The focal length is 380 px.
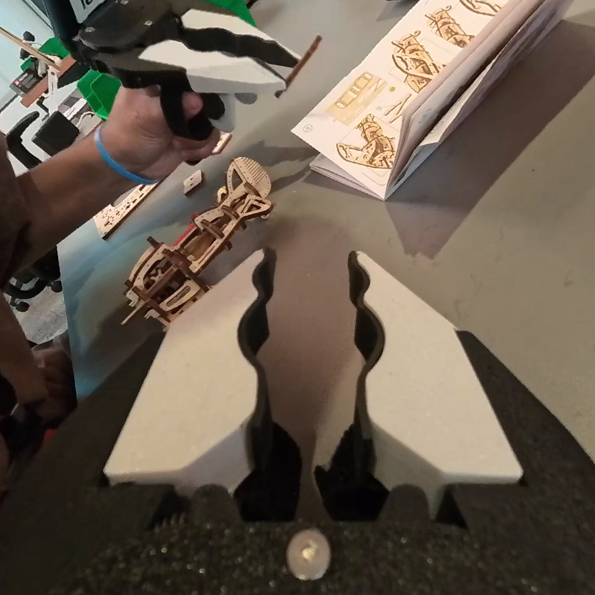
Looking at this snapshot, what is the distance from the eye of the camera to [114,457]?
0.221 ft

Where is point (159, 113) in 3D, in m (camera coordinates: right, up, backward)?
(-0.106, 0.144, -0.299)

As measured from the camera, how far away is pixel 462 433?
0.068m

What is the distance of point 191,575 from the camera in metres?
0.049

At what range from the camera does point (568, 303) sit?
14.1cm

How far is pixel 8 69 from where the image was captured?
4129mm

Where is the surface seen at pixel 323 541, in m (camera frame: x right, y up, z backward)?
(0.004, -0.033, -0.052)

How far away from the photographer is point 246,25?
0.880 feet

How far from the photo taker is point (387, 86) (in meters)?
0.251

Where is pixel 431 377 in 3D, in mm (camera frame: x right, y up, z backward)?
(29, -17, -80)

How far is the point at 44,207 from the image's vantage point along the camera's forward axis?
382 millimetres

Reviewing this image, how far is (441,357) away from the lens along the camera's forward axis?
84mm
